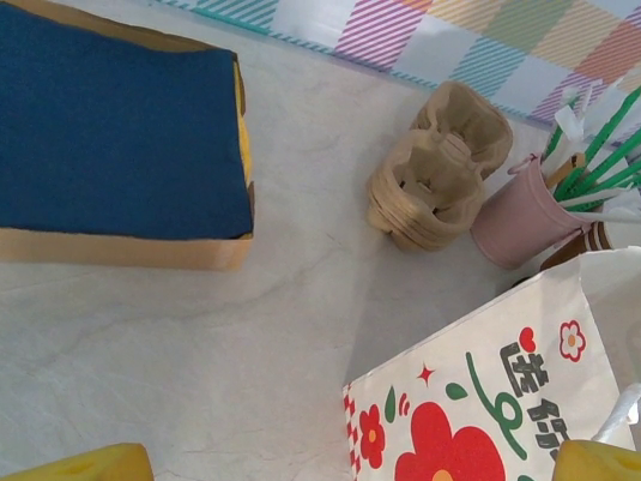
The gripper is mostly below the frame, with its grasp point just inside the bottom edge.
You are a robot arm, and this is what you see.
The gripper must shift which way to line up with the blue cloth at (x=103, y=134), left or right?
Left, I think.

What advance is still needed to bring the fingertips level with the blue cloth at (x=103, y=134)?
0.328 m or so.

